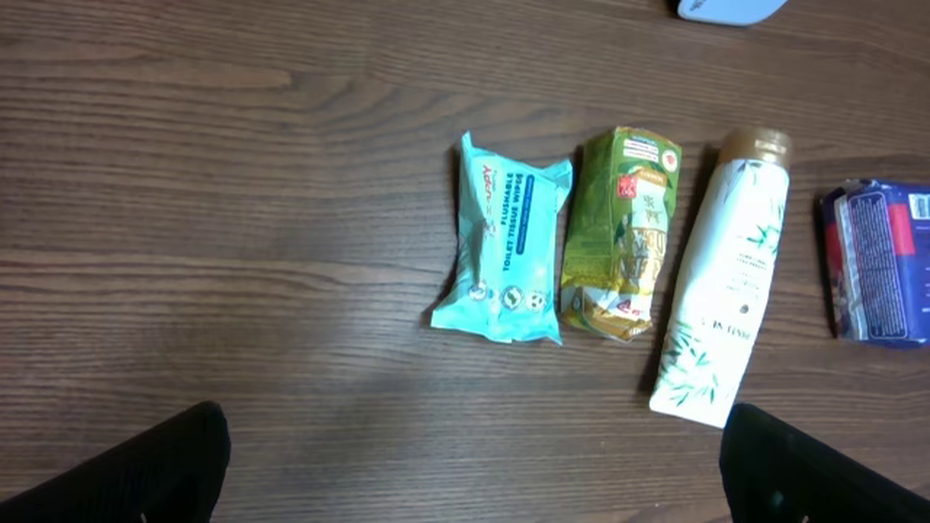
The teal packet located at (499, 304) — left of the gripper or not?
no
Left of the end effector or right of it, where's the purple pack located at (876, 211)?
right
How far to go forward till I'm level with the purple pack located at (876, 211), in centimetres? Round it. Leave out the unit.
26
